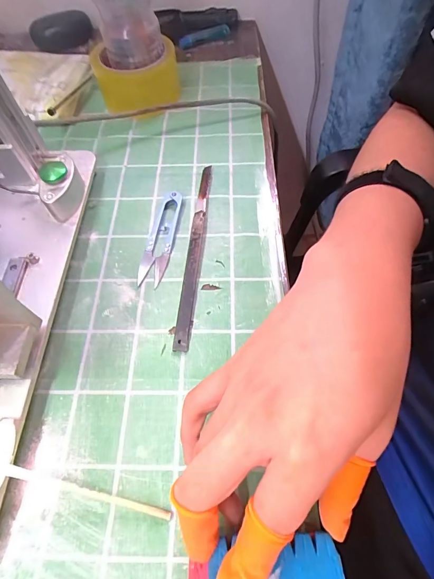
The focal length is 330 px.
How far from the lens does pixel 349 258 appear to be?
0.580ft

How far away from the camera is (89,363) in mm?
258

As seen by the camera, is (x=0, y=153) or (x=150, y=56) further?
(x=150, y=56)

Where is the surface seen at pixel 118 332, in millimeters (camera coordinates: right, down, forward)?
(-80, 34, 269)

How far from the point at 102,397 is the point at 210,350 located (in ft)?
0.284

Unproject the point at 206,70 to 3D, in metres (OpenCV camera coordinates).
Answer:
(-0.014, -0.290, 0.440)

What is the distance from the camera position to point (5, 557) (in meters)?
0.200

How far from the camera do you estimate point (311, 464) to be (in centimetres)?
13.6

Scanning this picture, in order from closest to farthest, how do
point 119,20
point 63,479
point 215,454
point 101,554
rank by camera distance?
point 215,454
point 101,554
point 63,479
point 119,20

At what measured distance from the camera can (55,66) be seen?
44.1cm

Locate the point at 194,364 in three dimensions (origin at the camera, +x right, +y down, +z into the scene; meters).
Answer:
(-0.017, 0.057, 0.252)

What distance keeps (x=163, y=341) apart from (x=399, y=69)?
1.578 feet

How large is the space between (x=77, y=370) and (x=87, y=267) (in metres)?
0.095

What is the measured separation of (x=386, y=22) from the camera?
41.7cm

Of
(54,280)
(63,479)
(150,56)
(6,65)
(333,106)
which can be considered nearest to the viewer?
(63,479)

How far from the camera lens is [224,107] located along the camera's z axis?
394 mm

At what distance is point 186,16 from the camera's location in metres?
0.491

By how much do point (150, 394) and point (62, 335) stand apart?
0.091 meters

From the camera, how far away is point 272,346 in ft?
0.557

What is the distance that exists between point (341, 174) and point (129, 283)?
0.288m

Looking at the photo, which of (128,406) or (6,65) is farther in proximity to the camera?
(6,65)

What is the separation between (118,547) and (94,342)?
0.136 m

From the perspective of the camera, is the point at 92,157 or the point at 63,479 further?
the point at 92,157
